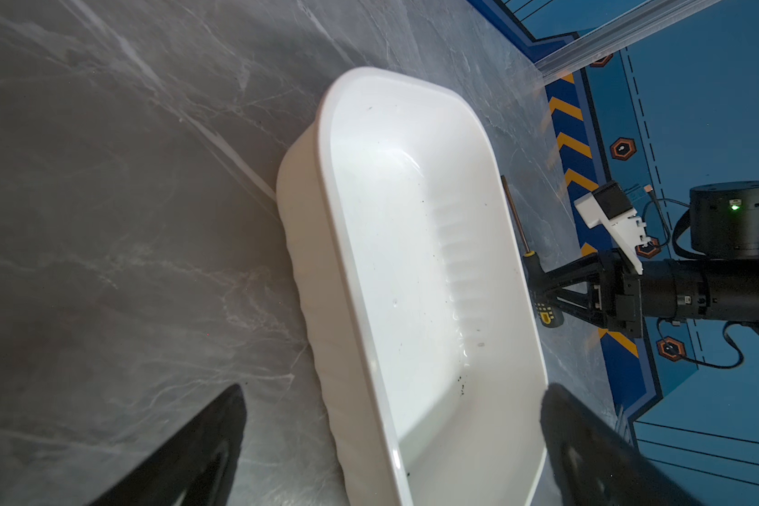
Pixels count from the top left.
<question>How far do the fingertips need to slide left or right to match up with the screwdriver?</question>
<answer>Right: 19.7 cm.</answer>
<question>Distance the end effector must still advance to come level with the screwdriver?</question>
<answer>About 23.5 cm.</answer>
